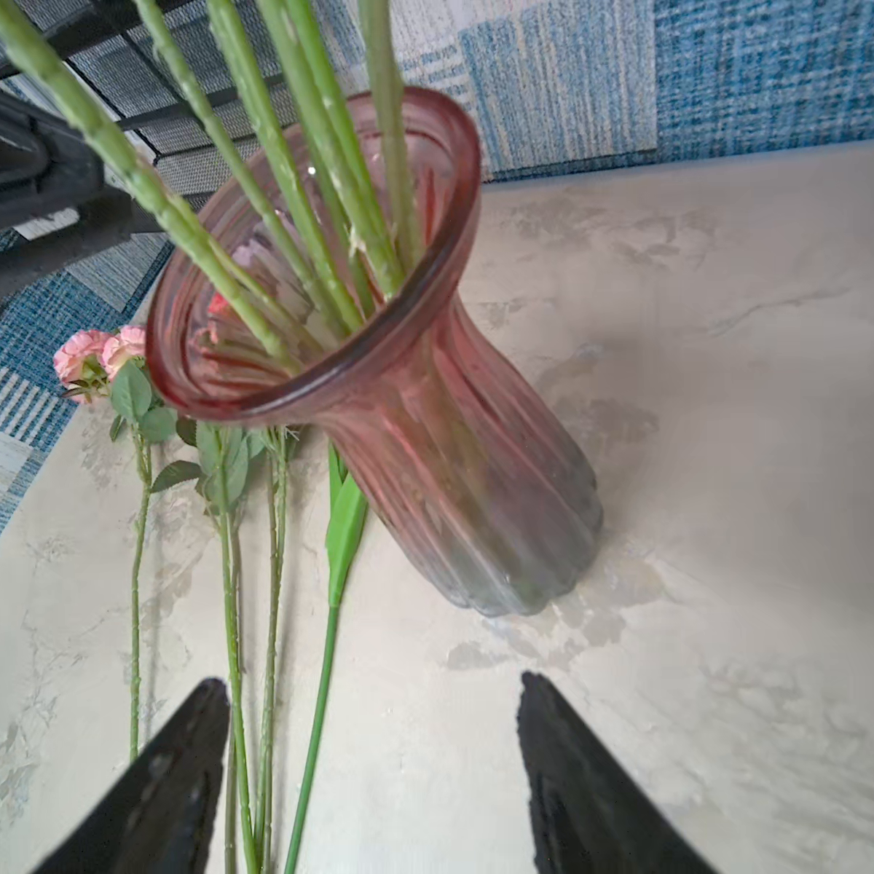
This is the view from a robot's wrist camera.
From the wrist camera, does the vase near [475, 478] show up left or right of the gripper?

right

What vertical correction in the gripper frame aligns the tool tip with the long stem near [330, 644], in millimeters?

163 down

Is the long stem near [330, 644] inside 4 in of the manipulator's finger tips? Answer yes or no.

no

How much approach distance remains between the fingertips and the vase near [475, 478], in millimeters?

93

